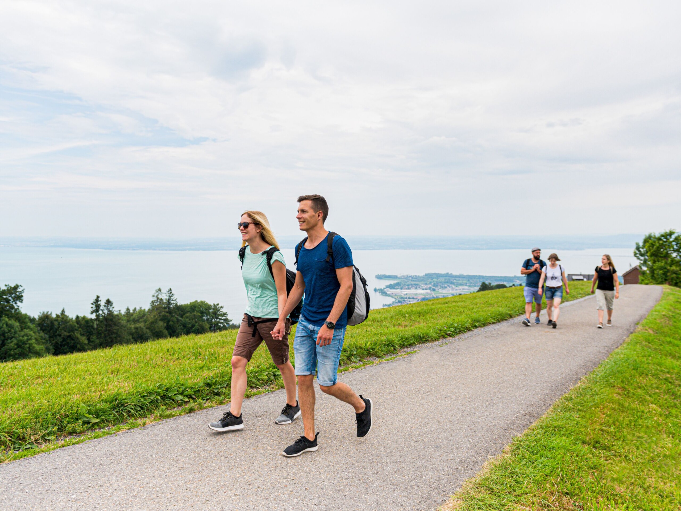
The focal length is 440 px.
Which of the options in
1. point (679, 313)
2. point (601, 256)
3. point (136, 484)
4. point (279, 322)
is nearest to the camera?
point (136, 484)

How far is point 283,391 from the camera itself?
5797mm

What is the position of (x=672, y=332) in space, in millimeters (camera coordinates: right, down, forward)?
(9102, 2094, 11984)

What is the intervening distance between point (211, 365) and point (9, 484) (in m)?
3.35

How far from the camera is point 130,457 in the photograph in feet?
12.7

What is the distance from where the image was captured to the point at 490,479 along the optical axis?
138 inches

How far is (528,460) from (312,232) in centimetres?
278

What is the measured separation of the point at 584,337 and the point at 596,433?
646 centimetres

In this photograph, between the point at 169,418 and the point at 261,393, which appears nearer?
the point at 169,418

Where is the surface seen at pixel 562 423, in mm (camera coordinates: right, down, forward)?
(2371, 1795, 4668)

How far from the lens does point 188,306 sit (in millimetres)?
57125

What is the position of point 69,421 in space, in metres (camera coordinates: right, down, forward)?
(-2.86, 1.75, 4.62)

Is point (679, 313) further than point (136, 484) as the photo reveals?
Yes

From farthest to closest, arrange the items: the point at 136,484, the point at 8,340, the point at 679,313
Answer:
the point at 8,340 > the point at 679,313 > the point at 136,484

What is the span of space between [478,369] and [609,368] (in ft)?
7.02

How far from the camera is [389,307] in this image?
17562mm

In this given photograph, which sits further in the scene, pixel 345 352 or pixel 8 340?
pixel 8 340

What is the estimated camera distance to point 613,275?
39.7 ft

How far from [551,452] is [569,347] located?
5732 mm

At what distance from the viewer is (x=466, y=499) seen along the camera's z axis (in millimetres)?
3225

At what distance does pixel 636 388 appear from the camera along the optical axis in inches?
249

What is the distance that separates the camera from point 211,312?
5175 cm

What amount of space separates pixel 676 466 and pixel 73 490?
207 inches
